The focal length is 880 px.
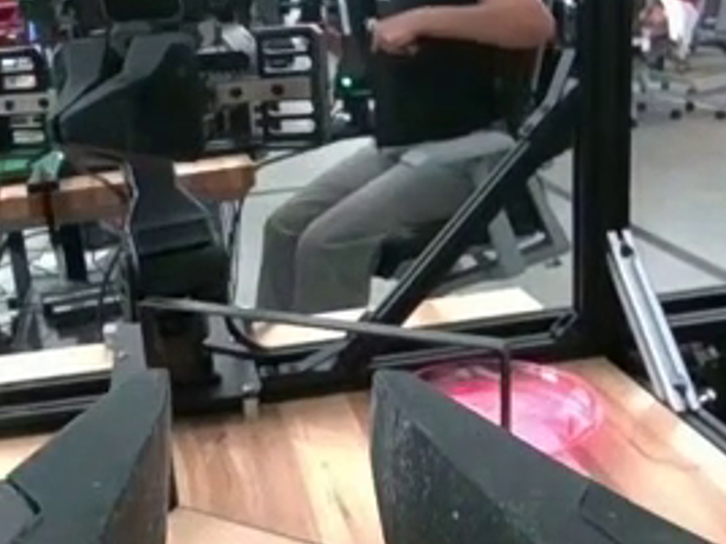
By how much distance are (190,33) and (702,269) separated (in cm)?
305.1

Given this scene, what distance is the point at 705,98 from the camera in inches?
224.55

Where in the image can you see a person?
(426, 66)

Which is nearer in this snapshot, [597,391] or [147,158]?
[147,158]

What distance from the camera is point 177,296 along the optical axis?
2.299ft

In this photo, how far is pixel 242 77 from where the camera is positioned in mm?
418

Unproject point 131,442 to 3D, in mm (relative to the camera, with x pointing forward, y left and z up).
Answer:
(80, 22, -16)

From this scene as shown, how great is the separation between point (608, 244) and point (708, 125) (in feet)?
16.406

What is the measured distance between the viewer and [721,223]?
3.694 meters

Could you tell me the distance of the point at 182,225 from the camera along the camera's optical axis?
0.689 meters

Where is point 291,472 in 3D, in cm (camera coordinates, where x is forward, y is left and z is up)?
(65.0, 5.5, -14.7)

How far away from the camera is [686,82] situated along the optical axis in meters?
5.750

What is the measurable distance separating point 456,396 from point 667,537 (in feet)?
2.258

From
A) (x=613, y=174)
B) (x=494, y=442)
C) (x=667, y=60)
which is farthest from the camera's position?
(x=667, y=60)

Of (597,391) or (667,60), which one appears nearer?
(597,391)

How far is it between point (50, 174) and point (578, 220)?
1217mm

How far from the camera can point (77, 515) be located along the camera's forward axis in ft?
0.214

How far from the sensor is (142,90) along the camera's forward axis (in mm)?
385
